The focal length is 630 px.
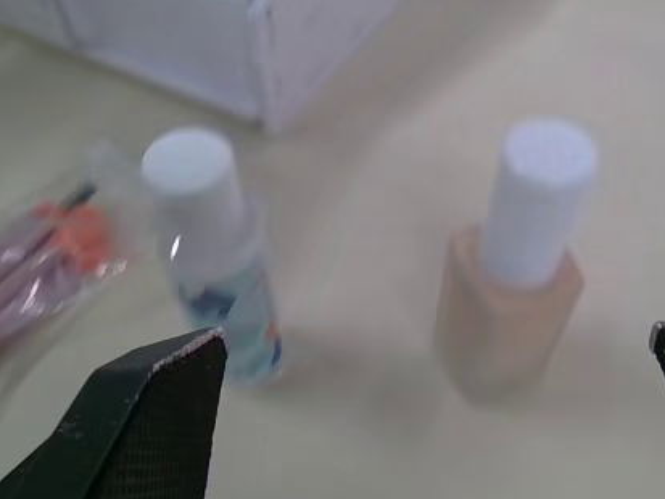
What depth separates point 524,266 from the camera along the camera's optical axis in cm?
16.9

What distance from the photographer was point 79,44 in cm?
34.6

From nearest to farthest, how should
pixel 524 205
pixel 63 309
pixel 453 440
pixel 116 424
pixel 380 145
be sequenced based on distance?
1. pixel 116 424
2. pixel 524 205
3. pixel 453 440
4. pixel 63 309
5. pixel 380 145

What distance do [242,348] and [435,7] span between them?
0.870 ft

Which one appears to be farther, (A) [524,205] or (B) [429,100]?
(B) [429,100]

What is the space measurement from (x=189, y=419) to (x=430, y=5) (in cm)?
35.4

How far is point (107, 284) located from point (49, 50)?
16.9 centimetres

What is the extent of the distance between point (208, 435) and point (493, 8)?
35.6 centimetres

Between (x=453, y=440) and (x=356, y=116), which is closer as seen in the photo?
(x=453, y=440)

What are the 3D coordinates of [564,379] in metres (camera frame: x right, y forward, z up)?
(0.086, 0.225, -0.048)

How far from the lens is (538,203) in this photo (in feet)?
0.506

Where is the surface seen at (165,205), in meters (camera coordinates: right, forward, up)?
(-0.041, 0.161, 0.011)

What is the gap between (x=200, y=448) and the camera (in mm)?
87

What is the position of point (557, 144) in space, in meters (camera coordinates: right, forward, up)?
(0.056, 0.154, 0.026)

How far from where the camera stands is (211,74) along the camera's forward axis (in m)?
0.311

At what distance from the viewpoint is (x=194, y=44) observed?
0.993 ft

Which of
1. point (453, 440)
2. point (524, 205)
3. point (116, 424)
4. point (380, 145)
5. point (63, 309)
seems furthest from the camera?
point (380, 145)

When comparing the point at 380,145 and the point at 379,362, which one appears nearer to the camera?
the point at 379,362

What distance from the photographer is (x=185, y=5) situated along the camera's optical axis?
289 mm

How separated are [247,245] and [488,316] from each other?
73mm

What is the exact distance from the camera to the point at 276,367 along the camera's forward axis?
0.233 metres

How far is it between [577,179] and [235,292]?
99 mm

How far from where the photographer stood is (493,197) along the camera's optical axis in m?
0.167
